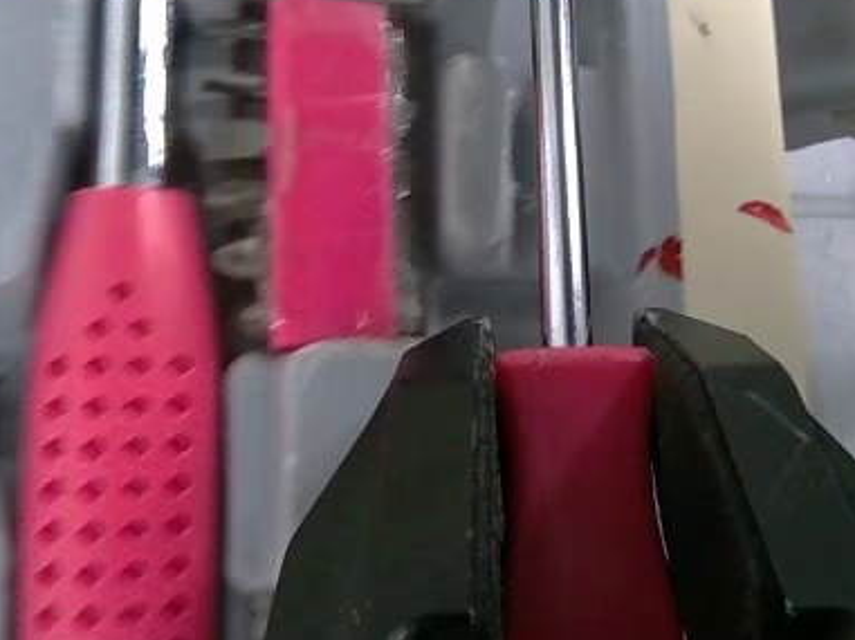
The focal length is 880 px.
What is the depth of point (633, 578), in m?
0.082
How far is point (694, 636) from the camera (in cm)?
7.5
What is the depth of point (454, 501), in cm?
6.6
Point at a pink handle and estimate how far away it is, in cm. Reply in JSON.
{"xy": [120, 423], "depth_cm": 10.4}
